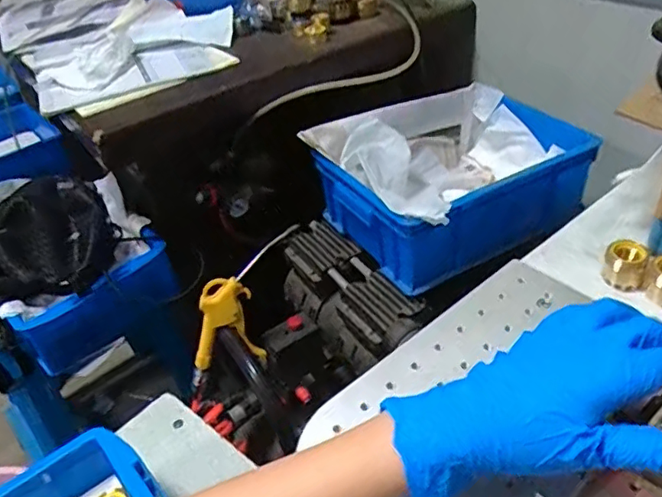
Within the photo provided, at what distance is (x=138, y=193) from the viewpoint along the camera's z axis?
963mm

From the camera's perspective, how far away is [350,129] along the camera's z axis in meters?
0.90

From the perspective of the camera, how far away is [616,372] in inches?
11.84

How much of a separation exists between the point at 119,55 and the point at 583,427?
33.61 inches

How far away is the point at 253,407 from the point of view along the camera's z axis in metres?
0.85

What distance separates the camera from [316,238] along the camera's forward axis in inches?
36.90

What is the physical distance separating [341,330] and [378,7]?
56.6 centimetres

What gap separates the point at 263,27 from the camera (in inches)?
40.43

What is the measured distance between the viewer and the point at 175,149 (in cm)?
86.8

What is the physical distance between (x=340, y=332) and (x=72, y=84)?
554 millimetres

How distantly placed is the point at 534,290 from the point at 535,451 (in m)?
0.21

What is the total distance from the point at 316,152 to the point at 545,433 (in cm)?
62.5

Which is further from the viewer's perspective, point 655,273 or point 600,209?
point 600,209

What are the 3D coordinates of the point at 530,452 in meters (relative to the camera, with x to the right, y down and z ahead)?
(0.101, 0.102, 0.291)

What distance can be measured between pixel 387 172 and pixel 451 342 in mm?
412

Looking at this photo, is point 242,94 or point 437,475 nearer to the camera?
point 437,475

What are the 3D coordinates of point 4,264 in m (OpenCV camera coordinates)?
(-0.447, 0.023, 0.792)

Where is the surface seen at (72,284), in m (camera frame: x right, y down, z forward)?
(-0.378, 0.052, 0.845)

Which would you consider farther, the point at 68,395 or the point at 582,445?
the point at 68,395

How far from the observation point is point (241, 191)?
92.0 cm

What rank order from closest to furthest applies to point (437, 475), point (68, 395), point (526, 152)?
point (437, 475), point (526, 152), point (68, 395)

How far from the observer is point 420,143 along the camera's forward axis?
38.47 inches

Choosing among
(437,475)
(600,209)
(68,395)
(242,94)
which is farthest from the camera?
(68,395)
